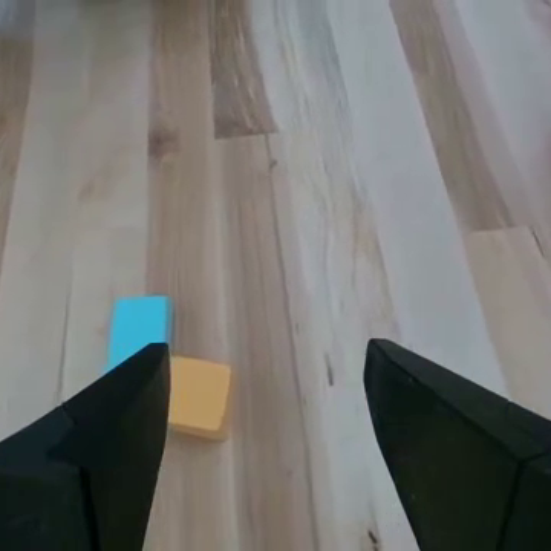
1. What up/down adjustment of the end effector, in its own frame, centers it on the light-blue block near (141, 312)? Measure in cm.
4.9 down
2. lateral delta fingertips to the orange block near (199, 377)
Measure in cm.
2.1 left
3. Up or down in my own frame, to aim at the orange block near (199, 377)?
down
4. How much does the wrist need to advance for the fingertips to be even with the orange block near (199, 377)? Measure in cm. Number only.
9.4
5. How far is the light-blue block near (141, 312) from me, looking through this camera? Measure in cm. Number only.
25.1
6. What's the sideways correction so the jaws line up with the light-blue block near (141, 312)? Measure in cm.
5.2 left
